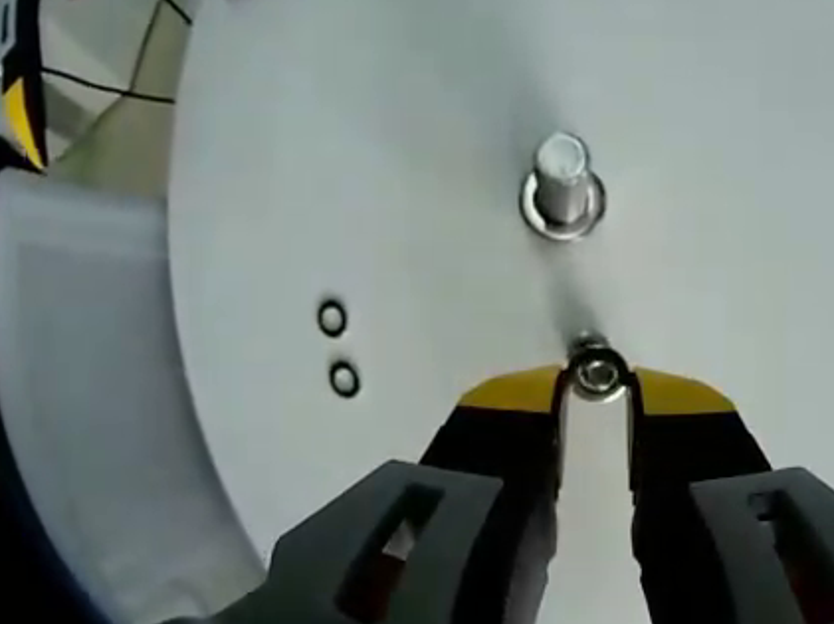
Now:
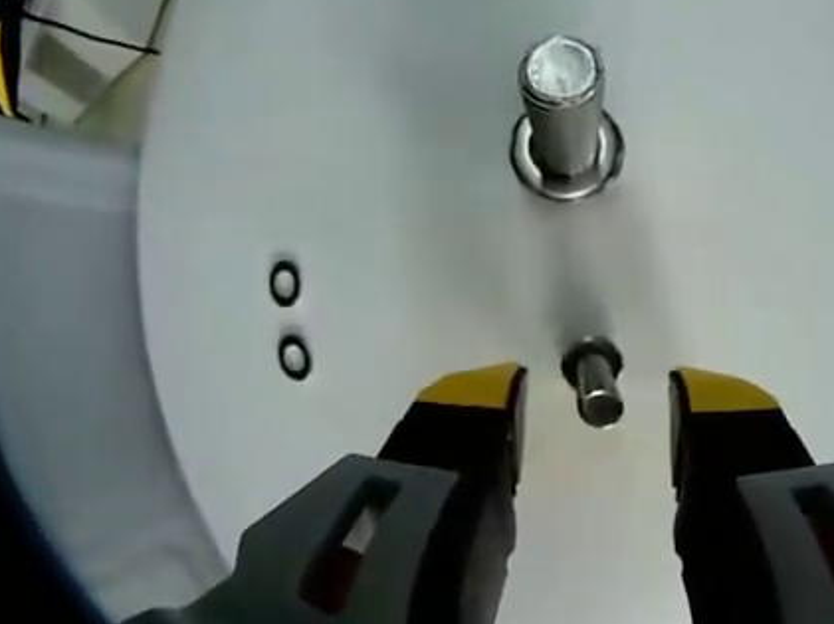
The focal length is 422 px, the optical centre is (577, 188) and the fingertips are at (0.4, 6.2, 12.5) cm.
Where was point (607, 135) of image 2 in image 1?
[593, 189]
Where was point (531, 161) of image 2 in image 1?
[535, 209]
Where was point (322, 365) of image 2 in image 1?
[370, 384]
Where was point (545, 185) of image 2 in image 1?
[547, 228]
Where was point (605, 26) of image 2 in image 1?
[583, 73]
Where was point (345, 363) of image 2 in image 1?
[392, 381]
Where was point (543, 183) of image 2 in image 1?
[546, 227]
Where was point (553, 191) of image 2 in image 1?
[554, 233]
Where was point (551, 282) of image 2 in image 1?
[556, 307]
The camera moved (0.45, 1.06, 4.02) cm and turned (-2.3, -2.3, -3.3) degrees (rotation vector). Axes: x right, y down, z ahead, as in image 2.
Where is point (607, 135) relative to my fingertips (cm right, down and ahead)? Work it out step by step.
In image 1: (593, 189)
Lens distortion: small
With the camera's turn undone = (593, 189) rotated by (2.3, 2.3, 3.3) degrees = (610, 173)
Shift in y = 173 - 135 = 38 px
Pixels from centre = 173 - 188 = -15 px
Depth = (focal length * move down - pixels from centre * move ahead) / shift = (422 * 1.06 - (-15) * 4.02) / 38 = (447.32 - (-60.3)) / 38 = 507.62 / 38 = 13.4 cm
Right of the camera = (x - centre x) * depth / focal length = (607 - 577) * 13.4 / 422 = 1.0 cm
Down from the camera = (y - centre y) * depth / focal length = (135 - 188) * 13.4 / 422 = -1.7 cm
Offset = (right, down, depth) - fingertips = (1.0, -1.7, 13.4) - (0.4, 6.2, 12.5) = (0.6, -7.9, 0.9) cm
Is that point where the fingertips would close? no
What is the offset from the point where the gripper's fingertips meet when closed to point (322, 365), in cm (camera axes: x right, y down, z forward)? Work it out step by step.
In image 1: (370, 384)
Lens distortion: too large to triangulate
Estimated depth ~ 13.1 cm
Right of the camera ~ -9.9 cm
Down from the camera ~ 6.8 cm
Offset = (right, down, depth) - fingertips = (-9.9, 6.8, 13.1) - (0.4, 6.2, 12.5) = (-10.3, 0.6, 0.6) cm
Is that point where the fingertips would close? no
